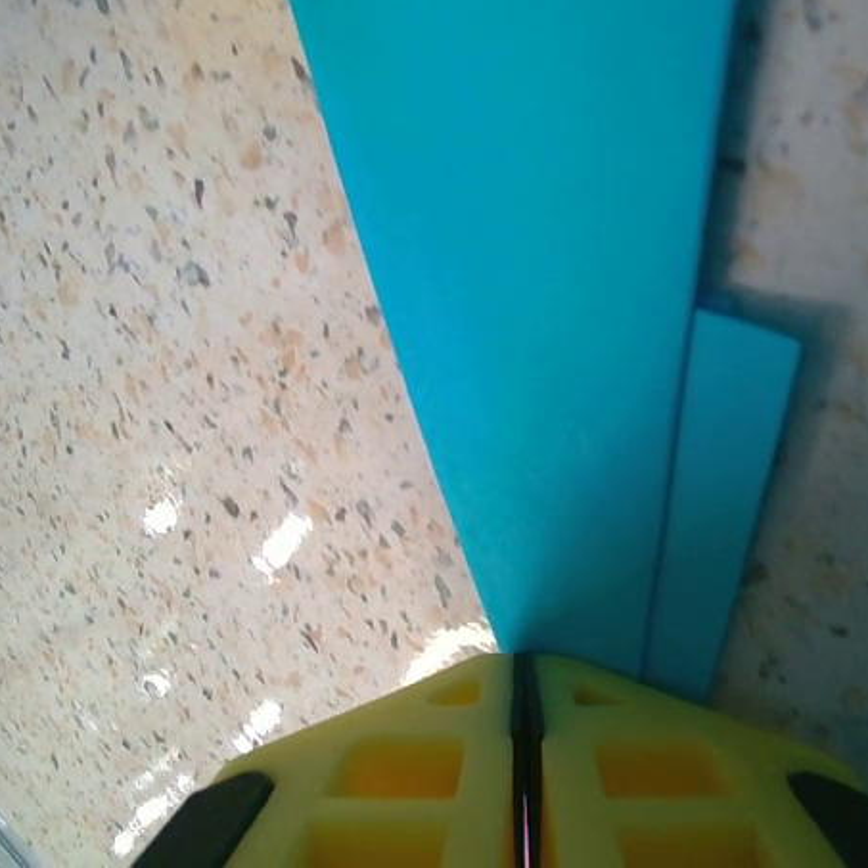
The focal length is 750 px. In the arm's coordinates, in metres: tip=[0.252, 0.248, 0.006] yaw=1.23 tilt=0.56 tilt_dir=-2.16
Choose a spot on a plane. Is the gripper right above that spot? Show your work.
Plane: pixel (550, 274)
Where the gripper would land: (534, 686)
Error right in the picture: about 0.005 m
Error up in the picture: about 0.053 m
Picture right, in the arm's axes = (cos(yaw), sin(yaw)) = (cos(1.23), sin(1.23)) = (0.334, 0.942)
Picture up, in the arm's axes = (-sin(yaw), cos(yaw)) = (-0.942, 0.334)
Move = error right * picture right + error up * picture up = 0.005 * (0.334, 0.942) + 0.053 * (-0.942, 0.334) = (-0.048, 0.022) m
New position = tip + move = (0.252, 0.248) + (-0.048, 0.022) = (0.204, 0.270) m
Length of the move = sqrt((-0.048)^2 + 0.022^2) = 0.053 m
Lined up (within 0.02 m)? 0.053 >= 0.02, so no
